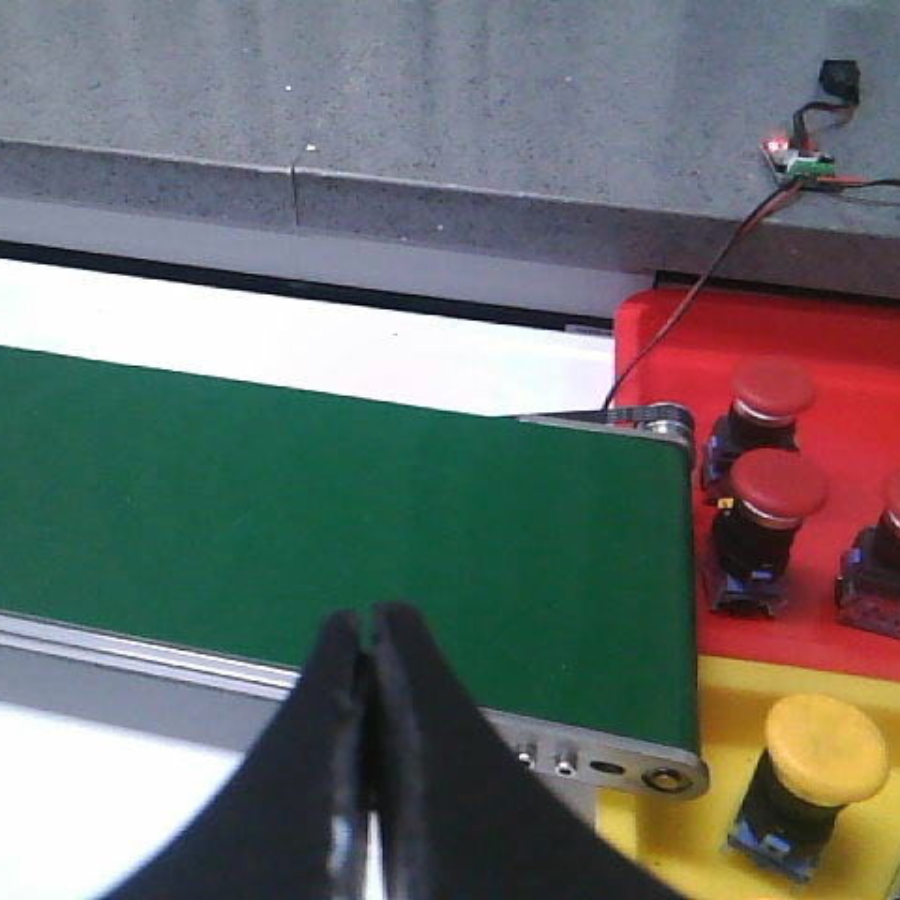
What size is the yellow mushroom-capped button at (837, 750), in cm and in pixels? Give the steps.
Physical span ≈ 3.6 cm
Edges: (769, 750), (885, 750)
Span in the image = 885 - 769 = 116 px
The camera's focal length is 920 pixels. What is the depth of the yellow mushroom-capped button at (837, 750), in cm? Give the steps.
Distance from the camera = focal length * physical span / span in the image = 920 * 3.6 / 116 = 28.6 cm
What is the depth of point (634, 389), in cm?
50.0
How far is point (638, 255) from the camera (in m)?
0.53
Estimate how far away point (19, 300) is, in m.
0.62
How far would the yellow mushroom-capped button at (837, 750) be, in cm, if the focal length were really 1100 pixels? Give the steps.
Distance from the camera = focal length * physical span / span in the image = 1100 * 3.6 / 116 = 34.1 cm
